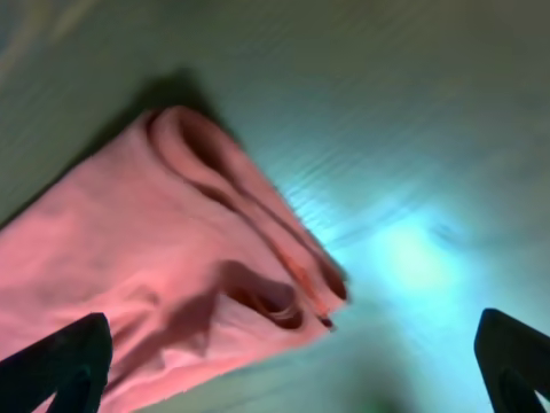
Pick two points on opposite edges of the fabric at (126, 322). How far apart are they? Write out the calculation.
Actual size ≈ 16.3 cm
Edge pixels: (31, 205), (182, 391)
Apparent size = √((182 − 31)² + (391 − 205)²) = 240 px
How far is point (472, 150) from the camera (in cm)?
17.4
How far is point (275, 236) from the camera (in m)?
0.206
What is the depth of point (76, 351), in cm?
8.1
